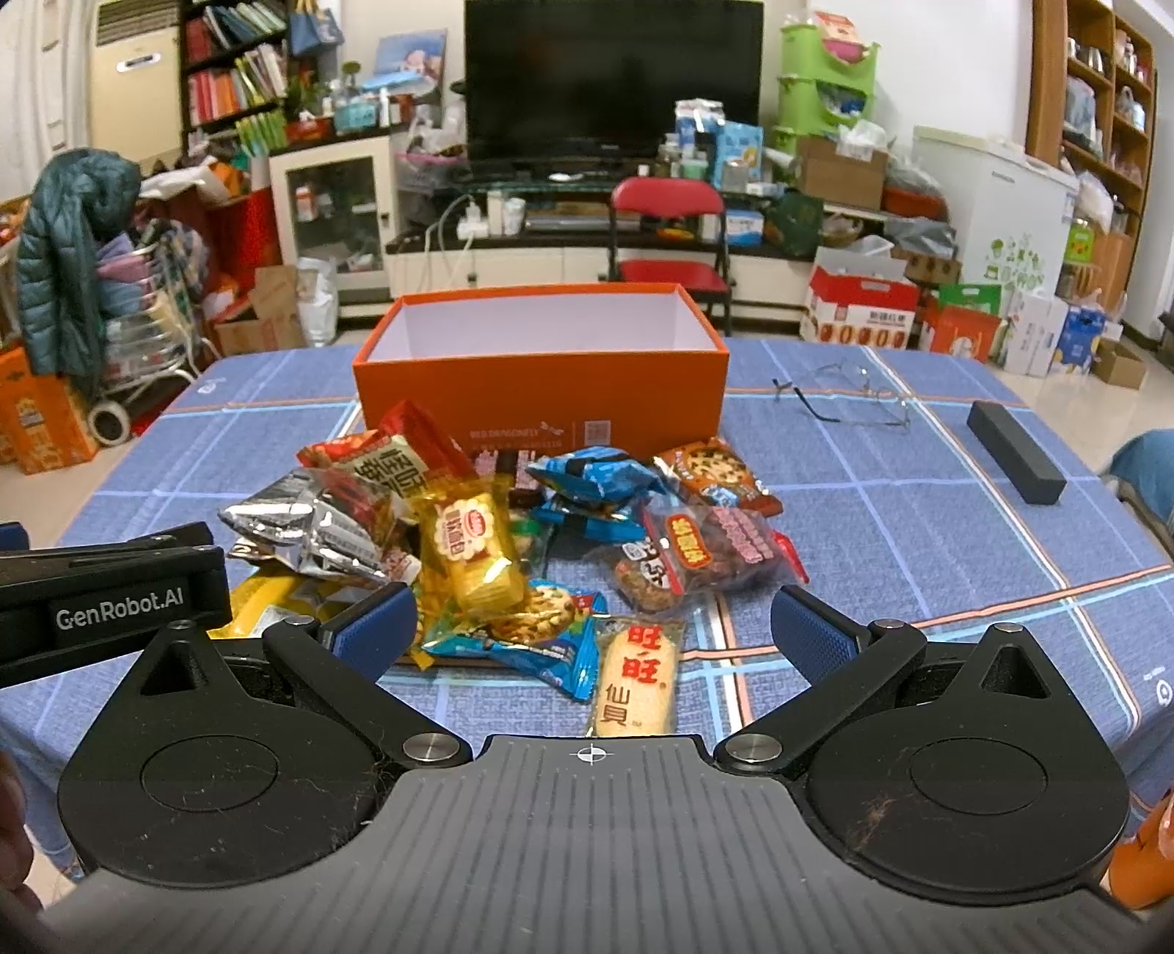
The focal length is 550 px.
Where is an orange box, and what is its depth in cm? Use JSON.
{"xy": [543, 382], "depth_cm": 39.9}
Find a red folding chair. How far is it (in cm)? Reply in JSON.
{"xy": [668, 197], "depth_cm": 134.8}
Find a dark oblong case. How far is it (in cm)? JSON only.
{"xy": [1015, 461], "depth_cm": 44.2}
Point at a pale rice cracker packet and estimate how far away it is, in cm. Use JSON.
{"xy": [638, 678], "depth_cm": 26.7}
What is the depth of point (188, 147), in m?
1.532
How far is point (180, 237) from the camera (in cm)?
114.1
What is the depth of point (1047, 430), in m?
0.544
